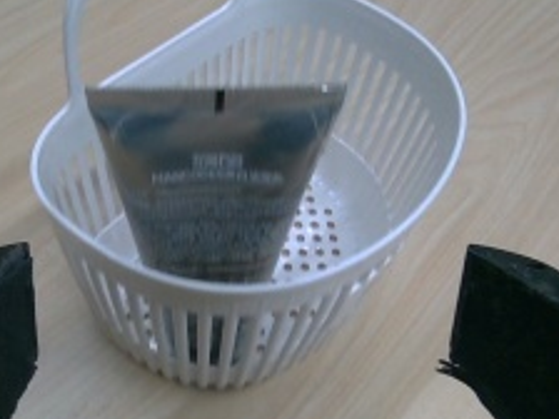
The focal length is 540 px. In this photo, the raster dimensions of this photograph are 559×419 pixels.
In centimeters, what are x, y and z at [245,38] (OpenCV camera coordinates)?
(-1.6, -7.6, 24.4)

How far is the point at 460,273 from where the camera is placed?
0.29 meters

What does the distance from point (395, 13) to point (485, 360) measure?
0.37 meters

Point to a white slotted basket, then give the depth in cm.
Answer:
(405, 173), 24.5 cm

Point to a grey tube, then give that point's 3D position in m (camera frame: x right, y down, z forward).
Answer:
(218, 173), at (-0.017, -0.010, 0.145)

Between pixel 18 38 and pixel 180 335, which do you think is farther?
pixel 18 38

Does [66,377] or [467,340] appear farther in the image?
[66,377]

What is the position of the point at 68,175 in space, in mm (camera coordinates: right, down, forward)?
(-77, -13, 190)

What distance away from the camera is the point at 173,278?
15.0 cm

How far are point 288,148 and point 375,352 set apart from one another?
0.14 meters

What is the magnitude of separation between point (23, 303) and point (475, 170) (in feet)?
0.96

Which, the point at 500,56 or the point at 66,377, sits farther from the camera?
the point at 500,56

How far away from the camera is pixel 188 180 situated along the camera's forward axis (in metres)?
0.14

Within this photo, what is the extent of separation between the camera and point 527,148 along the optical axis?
34.8cm

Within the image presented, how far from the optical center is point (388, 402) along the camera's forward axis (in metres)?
0.24

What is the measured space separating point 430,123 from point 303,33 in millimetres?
74

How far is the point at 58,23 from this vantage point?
0.37 metres

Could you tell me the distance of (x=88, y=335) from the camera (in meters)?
0.23

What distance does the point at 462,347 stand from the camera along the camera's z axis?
0.326ft
